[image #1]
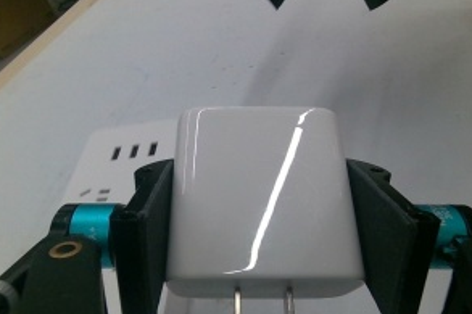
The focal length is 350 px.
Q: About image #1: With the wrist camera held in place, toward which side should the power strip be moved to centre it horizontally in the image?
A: right
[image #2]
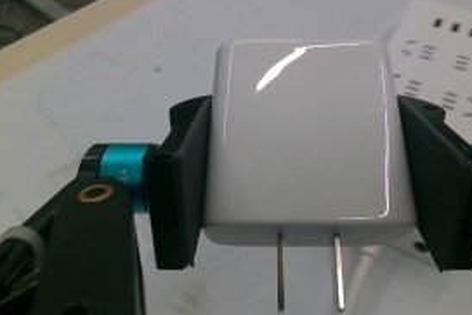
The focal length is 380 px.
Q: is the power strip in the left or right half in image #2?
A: right
